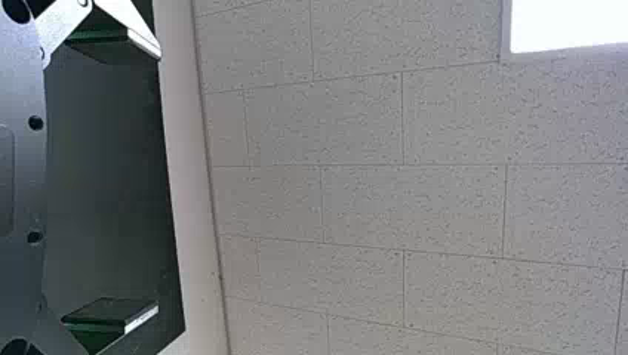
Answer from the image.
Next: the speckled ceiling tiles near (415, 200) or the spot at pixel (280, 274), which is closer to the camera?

the speckled ceiling tiles near (415, 200)

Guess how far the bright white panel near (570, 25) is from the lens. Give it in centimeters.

approximately 82.5 centimeters

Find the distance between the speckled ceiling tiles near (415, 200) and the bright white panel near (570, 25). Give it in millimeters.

approximately 618 millimeters

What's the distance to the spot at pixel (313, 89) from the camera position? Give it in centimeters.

approximately 110.9 centimeters

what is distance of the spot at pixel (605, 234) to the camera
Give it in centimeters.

approximately 87.4 centimeters

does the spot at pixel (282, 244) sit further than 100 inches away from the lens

nope

